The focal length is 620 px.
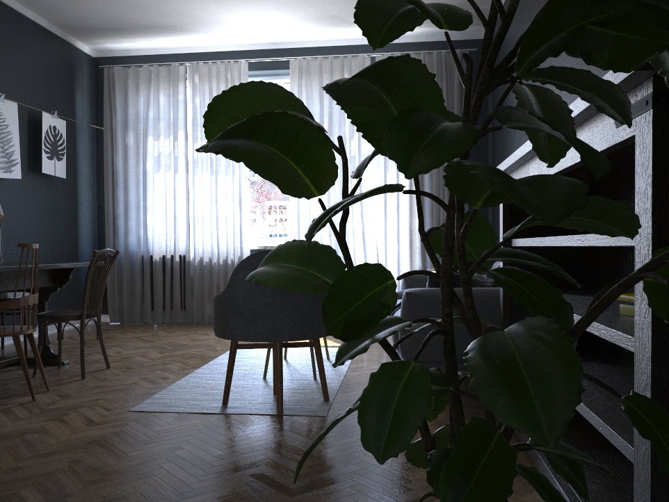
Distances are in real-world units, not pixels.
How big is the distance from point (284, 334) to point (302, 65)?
4.15 meters

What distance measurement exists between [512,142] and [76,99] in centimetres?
446

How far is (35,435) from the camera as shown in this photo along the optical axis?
8.78 feet

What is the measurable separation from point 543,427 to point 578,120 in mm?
1177

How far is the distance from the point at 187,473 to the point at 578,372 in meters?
1.91

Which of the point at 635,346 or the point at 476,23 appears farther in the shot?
the point at 476,23

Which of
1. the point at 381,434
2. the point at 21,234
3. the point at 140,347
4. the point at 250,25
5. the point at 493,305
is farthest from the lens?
the point at 250,25

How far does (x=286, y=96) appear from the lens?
3.53 ft

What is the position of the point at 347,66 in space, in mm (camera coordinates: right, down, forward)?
(132, -1898, 6382)

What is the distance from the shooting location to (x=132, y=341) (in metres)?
5.42

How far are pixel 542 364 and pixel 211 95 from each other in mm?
6312

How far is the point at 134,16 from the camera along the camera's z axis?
5.82 m

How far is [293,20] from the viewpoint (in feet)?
19.6

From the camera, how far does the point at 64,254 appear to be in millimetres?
6225

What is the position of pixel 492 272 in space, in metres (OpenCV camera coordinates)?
(0.22, 0.03, 0.85)

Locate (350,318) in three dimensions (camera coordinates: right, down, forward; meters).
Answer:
(0.02, 0.09, 0.85)

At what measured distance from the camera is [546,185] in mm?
605

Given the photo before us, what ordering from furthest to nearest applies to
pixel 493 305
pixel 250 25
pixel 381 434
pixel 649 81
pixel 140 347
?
pixel 250 25
pixel 140 347
pixel 493 305
pixel 649 81
pixel 381 434

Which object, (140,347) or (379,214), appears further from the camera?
(379,214)

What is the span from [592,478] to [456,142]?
1.60m

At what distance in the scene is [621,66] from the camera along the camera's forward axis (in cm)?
80

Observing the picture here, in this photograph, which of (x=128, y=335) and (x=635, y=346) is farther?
(x=128, y=335)

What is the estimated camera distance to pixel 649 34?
0.78m
